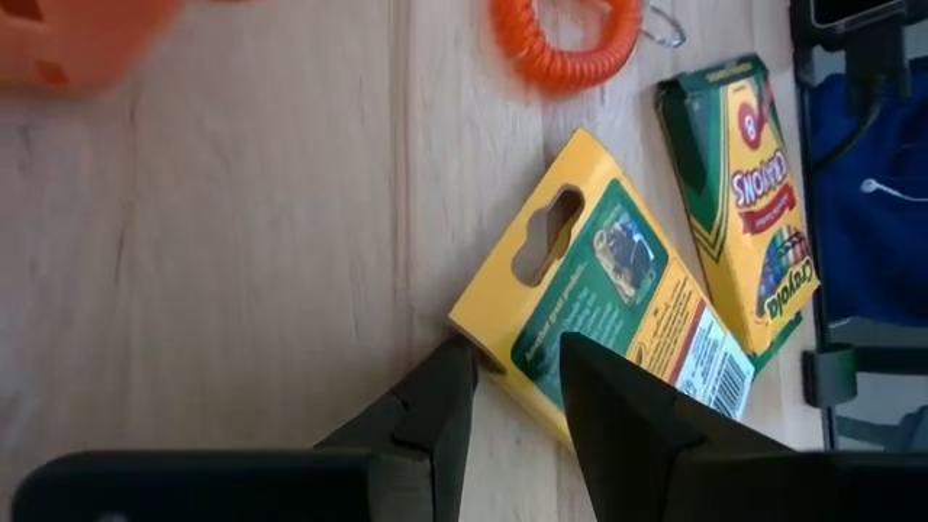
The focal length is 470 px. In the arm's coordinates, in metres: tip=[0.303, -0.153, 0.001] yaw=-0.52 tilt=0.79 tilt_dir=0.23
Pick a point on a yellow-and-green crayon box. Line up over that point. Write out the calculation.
Yellow-and-green crayon box: pixel (616, 292)
Spot straight below the gripper: (510, 347)
Error right in the image ≈ 0.029 m
Error up in the image ≈ 0.014 m
Image right, in the arm's axes = (cos(yaw), sin(yaw)) = (cos(-0.52), sin(-0.52)) = (0.868, -0.497)
Image up, in the arm's axes = (-sin(yaw), cos(yaw)) = (0.497, 0.868)
Move = error right × image right + error up × image up = 0.029 × (0.868, -0.497) + 0.014 × (0.497, 0.868) = (0.032, -0.002) m
New position = tip + move = (0.303, -0.153) + (0.032, -0.002) = (0.335, -0.155) m
Distance to move = √(0.032² + (-0.002)²) = 0.032 m
Lined up to begin with (within 0.02 m)? 0.032 ≥ 0.02, so no
